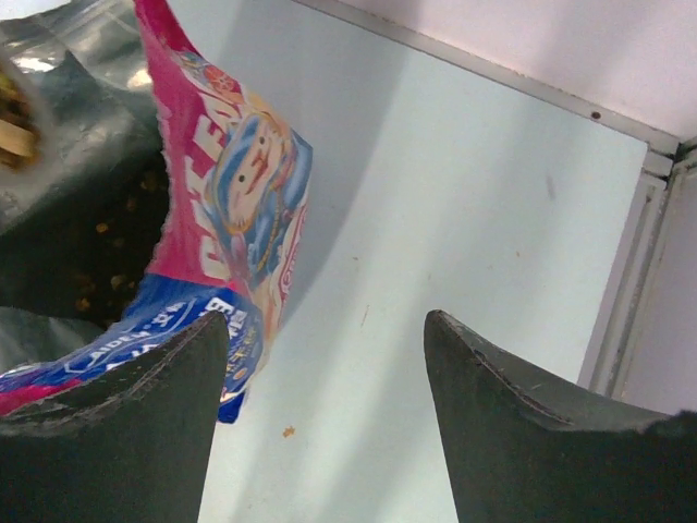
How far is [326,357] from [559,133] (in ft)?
1.240

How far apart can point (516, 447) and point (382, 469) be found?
45.5 cm

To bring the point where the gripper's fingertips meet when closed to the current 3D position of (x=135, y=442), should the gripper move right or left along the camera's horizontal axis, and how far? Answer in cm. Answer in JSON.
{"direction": "left", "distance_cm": 2.8}

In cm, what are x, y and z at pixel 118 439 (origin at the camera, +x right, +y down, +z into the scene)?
(-3.6, 2.8, 7.1)

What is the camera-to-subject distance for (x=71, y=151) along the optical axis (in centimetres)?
29.0

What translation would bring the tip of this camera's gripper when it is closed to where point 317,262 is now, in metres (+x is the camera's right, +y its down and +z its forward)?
(-0.027, -0.017, 0.365)

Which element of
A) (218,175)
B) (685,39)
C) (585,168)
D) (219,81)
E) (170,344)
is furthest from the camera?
(585,168)

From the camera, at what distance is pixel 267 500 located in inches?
18.73

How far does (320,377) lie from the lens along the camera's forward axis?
49.8cm

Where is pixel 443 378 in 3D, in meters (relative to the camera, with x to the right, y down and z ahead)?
(0.025, 0.031, 0.125)

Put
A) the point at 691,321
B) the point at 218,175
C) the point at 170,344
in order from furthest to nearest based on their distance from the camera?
the point at 691,321
the point at 218,175
the point at 170,344

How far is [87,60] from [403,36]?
40.7 cm

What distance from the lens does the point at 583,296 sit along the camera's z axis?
540mm

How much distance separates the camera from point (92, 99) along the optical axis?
276mm

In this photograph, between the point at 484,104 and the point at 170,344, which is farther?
the point at 484,104

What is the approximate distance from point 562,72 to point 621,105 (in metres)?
0.085

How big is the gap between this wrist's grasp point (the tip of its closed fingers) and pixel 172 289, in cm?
8.4

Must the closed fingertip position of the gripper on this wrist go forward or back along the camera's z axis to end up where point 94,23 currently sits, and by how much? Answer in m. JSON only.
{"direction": "forward", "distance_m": 0.093}

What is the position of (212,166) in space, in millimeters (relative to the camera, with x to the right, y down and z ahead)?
(-66, -46, 226)

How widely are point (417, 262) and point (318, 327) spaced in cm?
13.1

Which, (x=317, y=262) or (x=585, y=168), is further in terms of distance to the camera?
(x=585, y=168)

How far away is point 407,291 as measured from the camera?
0.520m

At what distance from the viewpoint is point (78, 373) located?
16.8 centimetres

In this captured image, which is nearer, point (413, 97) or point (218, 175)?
point (218, 175)

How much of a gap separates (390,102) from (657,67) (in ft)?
0.911

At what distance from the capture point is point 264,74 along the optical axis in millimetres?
536

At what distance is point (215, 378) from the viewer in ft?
0.426
